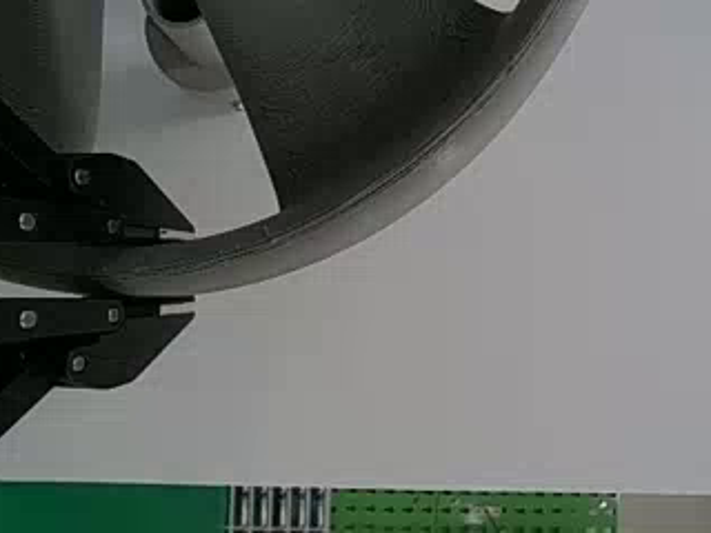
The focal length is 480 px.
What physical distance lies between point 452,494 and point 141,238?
1270mm

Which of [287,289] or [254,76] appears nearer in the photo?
[254,76]

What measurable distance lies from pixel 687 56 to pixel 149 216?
0.391m

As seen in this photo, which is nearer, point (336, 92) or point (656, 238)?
point (336, 92)

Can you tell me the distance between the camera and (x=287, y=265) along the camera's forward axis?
123 millimetres

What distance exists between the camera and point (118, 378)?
0.126m

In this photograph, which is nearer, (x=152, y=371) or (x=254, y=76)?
(x=254, y=76)

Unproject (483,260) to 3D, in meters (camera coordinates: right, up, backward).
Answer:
(0.093, 0.004, -0.343)

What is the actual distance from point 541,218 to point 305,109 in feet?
0.827

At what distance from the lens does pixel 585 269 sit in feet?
1.123

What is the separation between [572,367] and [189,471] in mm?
288

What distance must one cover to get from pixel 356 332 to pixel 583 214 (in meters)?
0.187

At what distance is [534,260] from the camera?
1.125 ft

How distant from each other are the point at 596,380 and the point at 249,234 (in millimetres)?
318

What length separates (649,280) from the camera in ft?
1.122

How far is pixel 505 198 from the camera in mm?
342

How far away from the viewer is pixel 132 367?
5.06 inches

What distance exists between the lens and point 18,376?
0.104 m

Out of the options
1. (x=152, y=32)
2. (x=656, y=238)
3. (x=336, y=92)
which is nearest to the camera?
(x=336, y=92)

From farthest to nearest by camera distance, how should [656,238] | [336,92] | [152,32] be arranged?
[656,238]
[152,32]
[336,92]

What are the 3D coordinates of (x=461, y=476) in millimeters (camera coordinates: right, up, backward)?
(79, -156, -350)

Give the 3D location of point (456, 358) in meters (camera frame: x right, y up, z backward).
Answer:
(0.074, -0.067, -0.346)

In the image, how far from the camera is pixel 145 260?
0.409 feet
